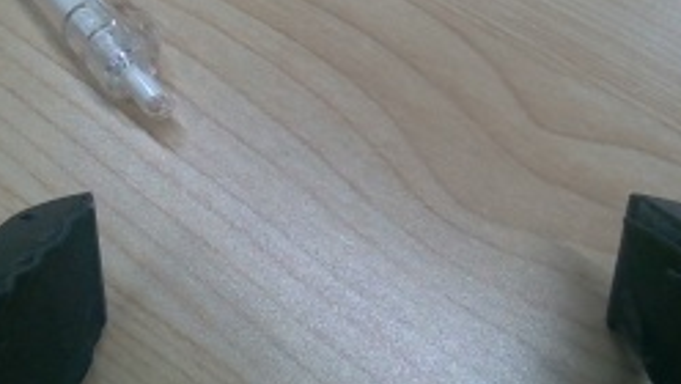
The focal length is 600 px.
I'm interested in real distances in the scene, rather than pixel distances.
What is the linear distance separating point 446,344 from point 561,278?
0.080ft

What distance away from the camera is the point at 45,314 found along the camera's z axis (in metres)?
0.070

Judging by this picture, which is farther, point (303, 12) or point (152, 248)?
point (303, 12)

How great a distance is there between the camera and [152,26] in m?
0.125

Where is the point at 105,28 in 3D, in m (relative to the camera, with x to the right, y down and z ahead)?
(-0.047, -0.033, 0.116)

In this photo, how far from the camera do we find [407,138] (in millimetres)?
119

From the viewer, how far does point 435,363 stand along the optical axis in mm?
100

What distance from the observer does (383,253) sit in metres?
0.108

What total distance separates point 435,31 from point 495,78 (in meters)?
0.017

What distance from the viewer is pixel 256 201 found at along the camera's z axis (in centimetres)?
11.1

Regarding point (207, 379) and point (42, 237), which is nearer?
point (42, 237)

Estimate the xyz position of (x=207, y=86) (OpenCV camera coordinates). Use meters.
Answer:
(-0.028, -0.022, 0.123)

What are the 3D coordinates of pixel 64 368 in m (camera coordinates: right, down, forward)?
(-0.036, 0.023, 0.075)

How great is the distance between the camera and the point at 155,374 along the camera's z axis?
96mm

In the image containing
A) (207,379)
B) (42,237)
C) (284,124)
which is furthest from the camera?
(284,124)

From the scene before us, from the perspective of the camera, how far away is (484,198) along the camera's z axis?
4.48 inches

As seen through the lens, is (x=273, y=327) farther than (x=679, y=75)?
No

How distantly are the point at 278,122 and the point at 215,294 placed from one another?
0.037 m

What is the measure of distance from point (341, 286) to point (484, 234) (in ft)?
0.092

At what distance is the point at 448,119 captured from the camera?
0.399ft

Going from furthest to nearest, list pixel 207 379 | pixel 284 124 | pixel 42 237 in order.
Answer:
pixel 284 124 → pixel 207 379 → pixel 42 237

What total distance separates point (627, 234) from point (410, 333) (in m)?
0.037
